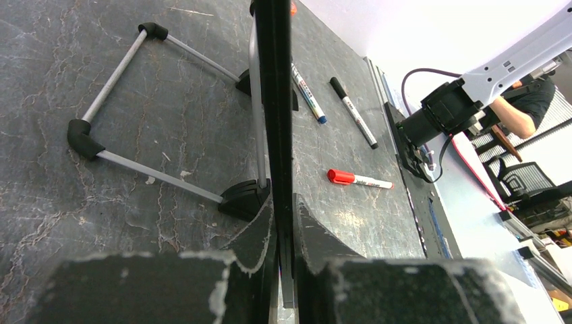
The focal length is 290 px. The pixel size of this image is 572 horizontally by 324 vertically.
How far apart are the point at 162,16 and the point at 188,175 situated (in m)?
0.182

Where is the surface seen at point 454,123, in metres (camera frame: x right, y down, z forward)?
(0.288, -0.071, 0.512)

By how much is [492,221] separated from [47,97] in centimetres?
88.7

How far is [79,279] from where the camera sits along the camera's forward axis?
3.1 cm

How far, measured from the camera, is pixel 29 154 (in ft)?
0.497

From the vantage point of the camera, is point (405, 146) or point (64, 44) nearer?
point (64, 44)

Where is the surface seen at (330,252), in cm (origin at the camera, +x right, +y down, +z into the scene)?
(1.0, 2.3, 7.6)

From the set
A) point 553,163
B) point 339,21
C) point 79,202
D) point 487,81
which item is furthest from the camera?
point 553,163

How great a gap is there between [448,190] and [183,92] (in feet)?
1.916

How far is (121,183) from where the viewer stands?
17.5cm

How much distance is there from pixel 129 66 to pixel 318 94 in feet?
0.888

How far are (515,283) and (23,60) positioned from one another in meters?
0.792

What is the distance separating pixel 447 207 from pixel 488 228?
0.211 meters

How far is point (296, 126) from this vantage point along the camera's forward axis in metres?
0.348

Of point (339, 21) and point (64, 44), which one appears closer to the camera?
point (64, 44)

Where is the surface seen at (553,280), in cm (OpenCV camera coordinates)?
(72.7, 32.4, 80.3)

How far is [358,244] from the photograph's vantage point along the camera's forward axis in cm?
30.4

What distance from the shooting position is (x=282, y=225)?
0.304ft

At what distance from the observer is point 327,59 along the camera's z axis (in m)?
0.559

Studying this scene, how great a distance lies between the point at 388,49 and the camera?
0.781 metres

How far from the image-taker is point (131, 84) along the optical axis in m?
0.220

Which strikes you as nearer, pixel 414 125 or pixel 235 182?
pixel 235 182

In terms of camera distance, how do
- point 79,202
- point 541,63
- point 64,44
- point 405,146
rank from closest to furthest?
point 79,202, point 64,44, point 541,63, point 405,146
